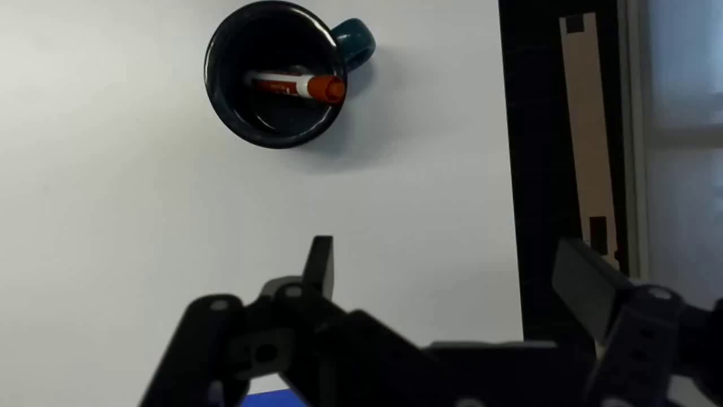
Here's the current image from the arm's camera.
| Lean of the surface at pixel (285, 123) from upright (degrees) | 84° |
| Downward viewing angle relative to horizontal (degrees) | 81° |
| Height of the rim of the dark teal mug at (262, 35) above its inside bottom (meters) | 0.086 metres |
